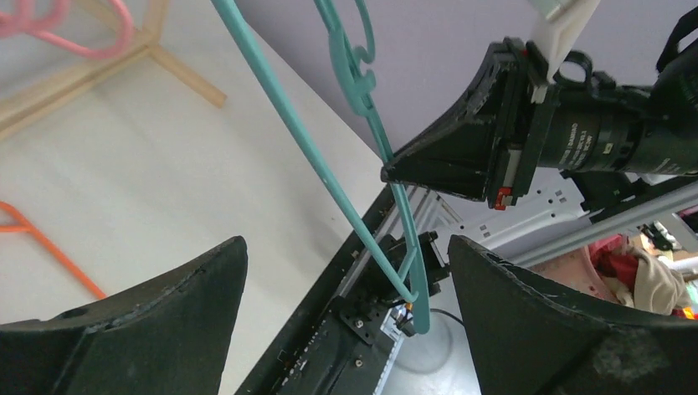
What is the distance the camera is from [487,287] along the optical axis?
0.107 metres

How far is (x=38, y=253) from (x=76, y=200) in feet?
0.228

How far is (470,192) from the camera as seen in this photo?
0.871 feet

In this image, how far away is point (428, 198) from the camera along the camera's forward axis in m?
0.798

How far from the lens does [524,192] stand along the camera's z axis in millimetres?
239

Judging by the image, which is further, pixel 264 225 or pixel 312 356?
pixel 264 225

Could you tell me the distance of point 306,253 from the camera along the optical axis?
0.553 meters

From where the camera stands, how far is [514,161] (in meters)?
0.229

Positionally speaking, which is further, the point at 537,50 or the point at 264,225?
the point at 264,225

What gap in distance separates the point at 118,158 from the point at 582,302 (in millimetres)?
519

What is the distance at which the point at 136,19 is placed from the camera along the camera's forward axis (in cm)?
57.4

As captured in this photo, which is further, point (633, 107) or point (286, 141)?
point (286, 141)

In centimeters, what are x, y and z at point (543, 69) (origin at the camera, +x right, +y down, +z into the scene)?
(11.1, -7.3, 20.3)

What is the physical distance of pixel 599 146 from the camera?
21.9 cm

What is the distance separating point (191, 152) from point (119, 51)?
0.176m

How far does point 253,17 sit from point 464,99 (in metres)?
0.681

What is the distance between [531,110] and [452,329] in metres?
0.531

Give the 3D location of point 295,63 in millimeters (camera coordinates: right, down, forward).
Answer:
(-118, -297, 797)

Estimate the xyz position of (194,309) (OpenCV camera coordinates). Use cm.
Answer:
(-4.3, 3.1, 9.9)

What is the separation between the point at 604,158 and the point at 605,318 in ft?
0.658

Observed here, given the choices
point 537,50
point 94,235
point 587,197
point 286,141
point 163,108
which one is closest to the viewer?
point 537,50

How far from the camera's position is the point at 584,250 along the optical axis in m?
0.716

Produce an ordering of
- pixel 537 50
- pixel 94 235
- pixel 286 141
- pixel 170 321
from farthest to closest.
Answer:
pixel 286 141 → pixel 94 235 → pixel 537 50 → pixel 170 321
